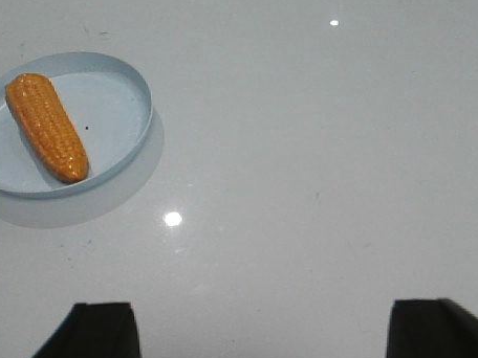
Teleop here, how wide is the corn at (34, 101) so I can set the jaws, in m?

0.039 m.

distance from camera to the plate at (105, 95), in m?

0.536 m.

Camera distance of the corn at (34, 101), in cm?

48.0 cm.

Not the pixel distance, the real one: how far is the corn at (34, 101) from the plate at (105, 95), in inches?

3.0 in.

